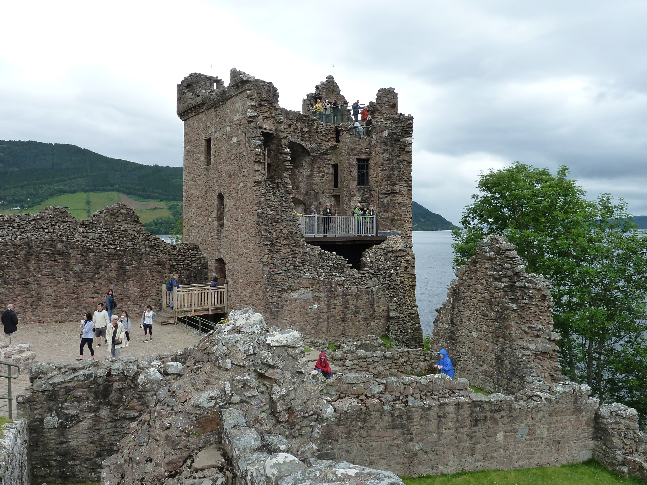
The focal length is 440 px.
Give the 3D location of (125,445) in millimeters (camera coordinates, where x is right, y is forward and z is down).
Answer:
(-2451, 5365, 2521)

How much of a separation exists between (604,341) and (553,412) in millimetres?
15663

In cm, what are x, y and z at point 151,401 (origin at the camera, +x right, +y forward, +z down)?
(-254, 639, 235)

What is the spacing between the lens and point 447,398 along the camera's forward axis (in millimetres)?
8444

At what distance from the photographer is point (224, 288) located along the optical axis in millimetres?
19138

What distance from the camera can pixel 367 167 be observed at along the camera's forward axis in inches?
881

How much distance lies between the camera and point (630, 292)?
69.9 feet

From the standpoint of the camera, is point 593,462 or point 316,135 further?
point 316,135

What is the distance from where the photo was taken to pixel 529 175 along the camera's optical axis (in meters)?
25.3

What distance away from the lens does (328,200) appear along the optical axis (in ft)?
76.8

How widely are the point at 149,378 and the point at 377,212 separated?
16.0 meters

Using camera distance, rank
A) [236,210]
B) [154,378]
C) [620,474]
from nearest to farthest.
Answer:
[154,378] < [620,474] < [236,210]

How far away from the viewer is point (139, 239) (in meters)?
19.6

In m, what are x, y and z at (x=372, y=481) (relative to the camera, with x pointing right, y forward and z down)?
(0.39, 3.48, 1.90)

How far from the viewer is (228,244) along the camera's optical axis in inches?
755

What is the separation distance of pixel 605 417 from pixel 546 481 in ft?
6.91

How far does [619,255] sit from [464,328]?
13.9 meters

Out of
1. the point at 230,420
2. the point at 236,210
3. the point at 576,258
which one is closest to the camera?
the point at 230,420

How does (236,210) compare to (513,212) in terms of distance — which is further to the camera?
(513,212)

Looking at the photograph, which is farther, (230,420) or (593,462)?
(593,462)

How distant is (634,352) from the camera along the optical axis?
21.2 m

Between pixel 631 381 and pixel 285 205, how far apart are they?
17211mm

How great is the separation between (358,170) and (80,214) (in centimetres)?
5903
